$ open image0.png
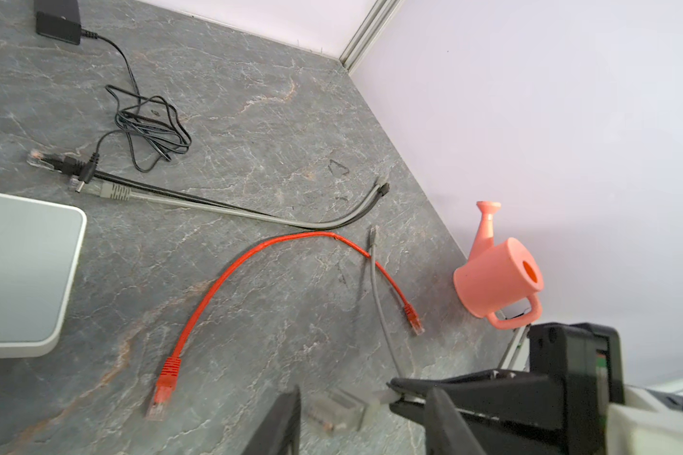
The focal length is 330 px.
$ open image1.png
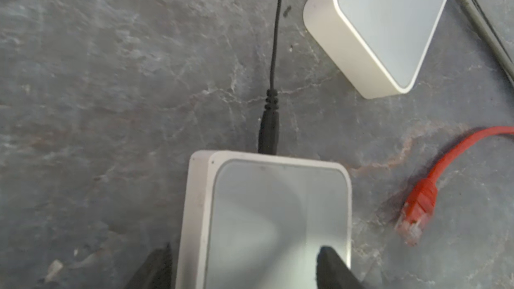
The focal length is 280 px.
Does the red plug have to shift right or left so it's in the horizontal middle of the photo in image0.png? right
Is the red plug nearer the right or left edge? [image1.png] right
